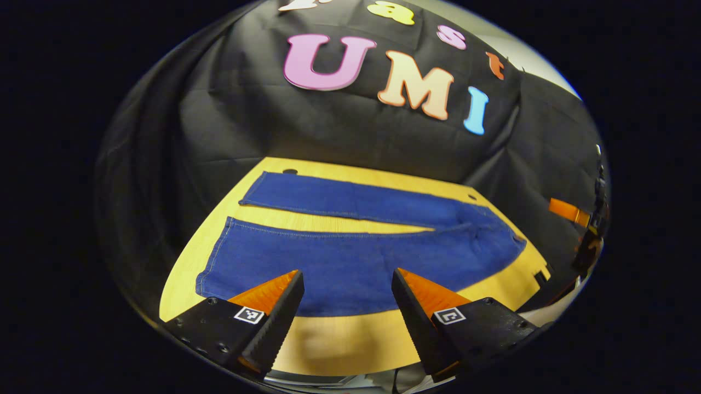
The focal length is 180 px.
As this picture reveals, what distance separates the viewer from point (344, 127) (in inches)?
23.59

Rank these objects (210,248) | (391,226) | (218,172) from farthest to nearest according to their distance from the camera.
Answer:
(218,172)
(391,226)
(210,248)

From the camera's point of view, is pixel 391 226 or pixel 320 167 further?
pixel 320 167

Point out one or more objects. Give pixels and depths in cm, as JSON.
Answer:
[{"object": "jeans", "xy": [350, 257], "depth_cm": 28.8}]

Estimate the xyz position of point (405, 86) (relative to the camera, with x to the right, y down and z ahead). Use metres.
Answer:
(0.207, -0.492, 0.506)

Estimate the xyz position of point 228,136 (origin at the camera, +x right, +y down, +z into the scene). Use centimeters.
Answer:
(-47.5, -28.4, 51.8)

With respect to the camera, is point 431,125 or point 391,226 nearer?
point 391,226

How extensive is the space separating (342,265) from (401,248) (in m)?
0.131

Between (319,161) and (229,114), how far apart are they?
444 millimetres

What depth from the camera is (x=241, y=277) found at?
200mm

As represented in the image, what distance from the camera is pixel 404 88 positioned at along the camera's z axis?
512 mm

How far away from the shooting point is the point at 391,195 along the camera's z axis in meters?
0.552

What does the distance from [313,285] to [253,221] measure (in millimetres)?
201

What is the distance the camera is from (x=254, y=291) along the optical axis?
89mm

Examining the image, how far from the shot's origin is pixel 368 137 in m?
0.633

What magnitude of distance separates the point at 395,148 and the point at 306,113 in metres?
0.380

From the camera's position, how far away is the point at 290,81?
0.448 metres

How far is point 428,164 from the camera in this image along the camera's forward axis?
72.0cm
